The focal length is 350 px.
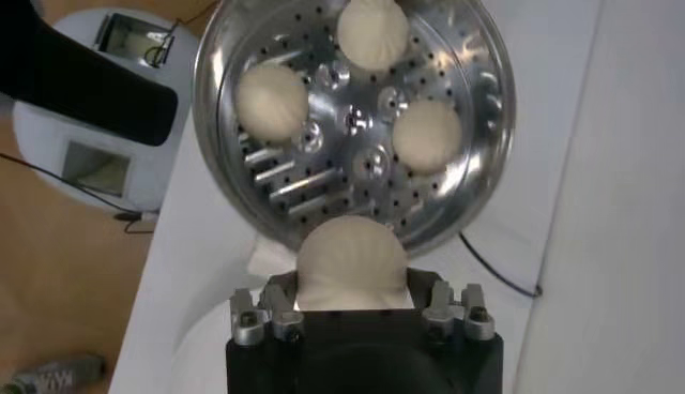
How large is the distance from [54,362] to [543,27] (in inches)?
64.80

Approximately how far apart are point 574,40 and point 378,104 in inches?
16.81

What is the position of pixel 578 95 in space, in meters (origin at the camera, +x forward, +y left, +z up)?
(0.581, -0.389, 0.179)

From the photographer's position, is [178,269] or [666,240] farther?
[666,240]

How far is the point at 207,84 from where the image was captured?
0.319 meters

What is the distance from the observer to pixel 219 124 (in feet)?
1.198

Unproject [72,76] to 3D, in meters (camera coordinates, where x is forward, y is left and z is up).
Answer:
(0.758, 0.592, 0.275)

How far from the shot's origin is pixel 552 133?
574 millimetres

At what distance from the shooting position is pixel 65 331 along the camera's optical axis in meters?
1.209

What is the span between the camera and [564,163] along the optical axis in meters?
0.575

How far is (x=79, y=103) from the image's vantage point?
792 mm

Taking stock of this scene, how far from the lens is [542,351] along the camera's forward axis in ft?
1.836

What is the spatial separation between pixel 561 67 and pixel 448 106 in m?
0.349

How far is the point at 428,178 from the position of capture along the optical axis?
0.398m

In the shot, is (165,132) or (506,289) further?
(165,132)

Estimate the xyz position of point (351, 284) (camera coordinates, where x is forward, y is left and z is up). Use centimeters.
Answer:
(22.3, -0.4, -5.1)

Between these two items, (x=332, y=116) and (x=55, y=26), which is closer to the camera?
(x=332, y=116)

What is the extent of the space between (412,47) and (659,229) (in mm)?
527

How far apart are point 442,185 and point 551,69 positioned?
1.173ft

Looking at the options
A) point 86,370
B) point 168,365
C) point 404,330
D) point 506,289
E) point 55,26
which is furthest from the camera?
point 86,370

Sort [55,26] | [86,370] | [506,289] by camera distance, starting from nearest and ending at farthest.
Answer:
1. [506,289]
2. [55,26]
3. [86,370]

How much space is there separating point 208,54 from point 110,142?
2.787 ft

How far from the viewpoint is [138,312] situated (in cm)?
50.2
